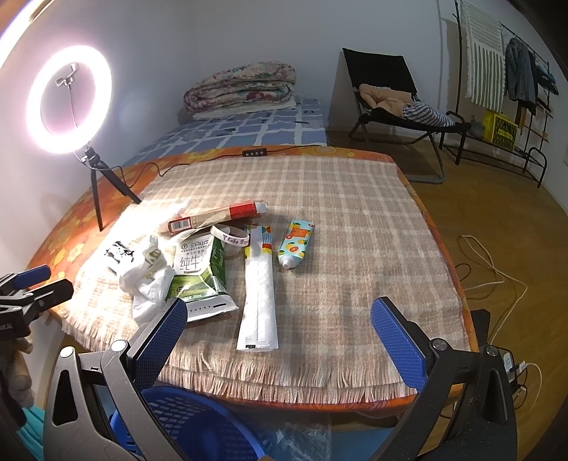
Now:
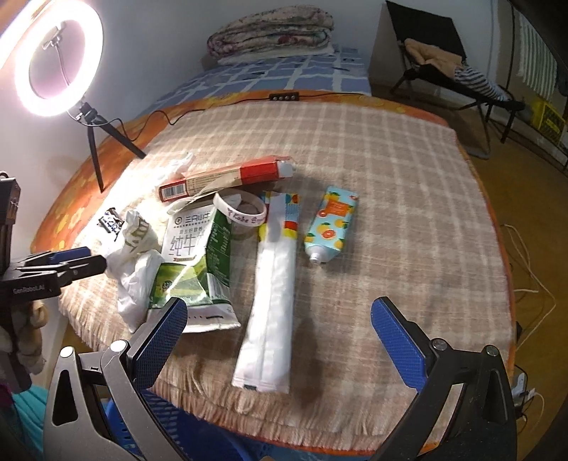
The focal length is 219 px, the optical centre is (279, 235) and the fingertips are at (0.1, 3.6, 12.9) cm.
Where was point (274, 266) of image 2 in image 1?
[258, 271]
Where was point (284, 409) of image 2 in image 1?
[277, 372]
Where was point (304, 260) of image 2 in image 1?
[278, 268]
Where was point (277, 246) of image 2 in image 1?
[259, 258]
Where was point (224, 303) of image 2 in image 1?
[226, 294]
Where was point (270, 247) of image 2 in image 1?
[254, 259]
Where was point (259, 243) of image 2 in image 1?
[245, 259]
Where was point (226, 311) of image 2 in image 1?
[228, 299]
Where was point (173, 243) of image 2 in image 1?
[182, 262]
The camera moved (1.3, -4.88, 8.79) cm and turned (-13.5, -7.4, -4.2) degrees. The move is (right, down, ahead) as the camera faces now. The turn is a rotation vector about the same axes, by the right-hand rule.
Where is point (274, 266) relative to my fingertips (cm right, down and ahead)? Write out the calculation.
Same point in image 1: (258, 271)
Lens distortion: small
With the camera's turn undone = (258, 271) rotated by (13.5, 7.4, 4.2) degrees = (286, 218)
Shift in y = 218 − 266 = -48 px
Pixels from centre = 218 − 235 = -17 px
Depth = (focal length × move down − pixels from centre × move ahead) / shift = (219 × (-4.88) − (-17) × 8.79) / (-48) = (-1068.72 − (-149.43)) / (-48) = -919.29 / (-48) = 19.2 cm
Right of the camera = (x − centre x) × depth / focal length = (274 − 279) × 19.2 / 219 = -0.4 cm
Down from the camera = (y − centre y) × depth / focal length = (266 − 235) × 19.2 / 219 = 2.7 cm
Offset = (right, down, depth) − fingertips = (-0.4, 2.7, 19.2) − (0.1, 3.6, 12.9) = (-0.5, -0.9, 6.3) cm
Would closing now pinch that exact spot? no
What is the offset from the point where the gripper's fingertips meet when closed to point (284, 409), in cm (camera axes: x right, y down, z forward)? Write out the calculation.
Same point in image 1: (277, 372)
Lens distortion: too large to triangulate
Depth by eye ≈ 13.9 cm
Right of the camera ≈ 0.4 cm
Down from the camera ≈ 14.4 cm
Offset = (right, down, depth) − fingertips = (0.4, 14.4, 13.9) − (0.1, 3.6, 12.9) = (0.3, 10.8, 1.0) cm
Would closing now pinch that exact spot? no
